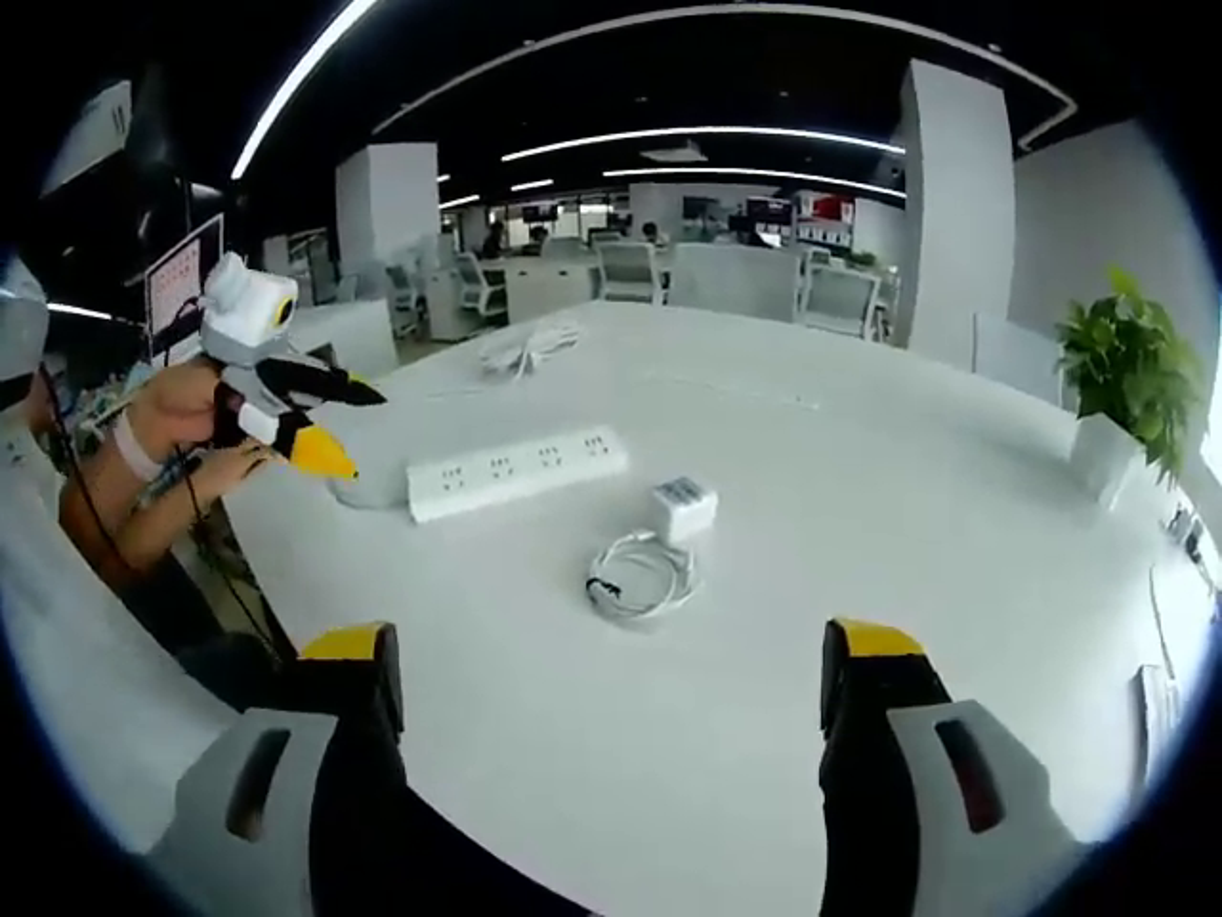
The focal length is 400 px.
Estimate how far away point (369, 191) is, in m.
3.190
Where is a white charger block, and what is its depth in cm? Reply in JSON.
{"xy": [684, 507], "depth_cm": 28.4}
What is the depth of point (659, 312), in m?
1.050
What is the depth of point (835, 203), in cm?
385.1
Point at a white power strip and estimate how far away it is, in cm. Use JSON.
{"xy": [482, 478], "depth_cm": 33.5}
